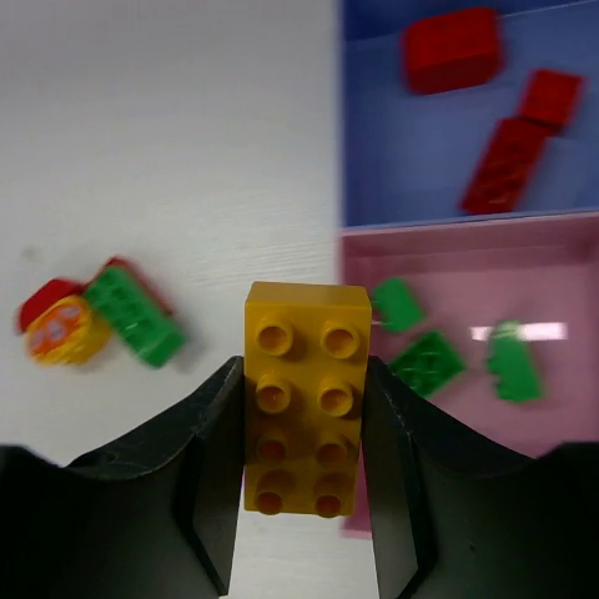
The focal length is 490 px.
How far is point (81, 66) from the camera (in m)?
0.433
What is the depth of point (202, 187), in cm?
38.7
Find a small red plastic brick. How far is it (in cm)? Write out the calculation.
Location: (552, 92)
Edge pixels: (541, 123), (561, 72)
Span in the image = sqrt((561 - 541)^2 + (123 - 72)^2) = 55 px
True span: about 3.4 cm
Depth = focal length * true span / span in the image = 490 * 3.4 / 55 = 30.3 cm
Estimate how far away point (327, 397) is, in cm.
12.9
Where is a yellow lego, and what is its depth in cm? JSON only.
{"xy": [308, 331], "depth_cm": 12.4}
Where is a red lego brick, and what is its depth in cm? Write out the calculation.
Location: (449, 50)
Edge pixels: (403, 60), (500, 42)
Span in the image = sqrt((500 - 403)^2 + (60 - 42)^2) = 99 px
True span: about 5.9 cm
Depth = focal length * true span / span in the image = 490 * 5.9 / 99 = 29.2 cm
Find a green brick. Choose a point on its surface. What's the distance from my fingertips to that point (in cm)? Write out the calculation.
Where the fingertips would meet: at (302, 366), depth: about 14.9 cm
Green brick: at (120, 300), depth: about 35.4 cm
Ahead = object depth - fingertip depth = 35.4 - 14.9 = 20.5 cm
Right of the fingertips: about -13.1 cm
Down from the fingertips: about -1.9 cm
Straight-line distance = sqrt(ahead^2 + right^2 + down^2) = sqrt(20.5^2 + (-13.1)^2 + (-1.9)^2) = 24.4 cm
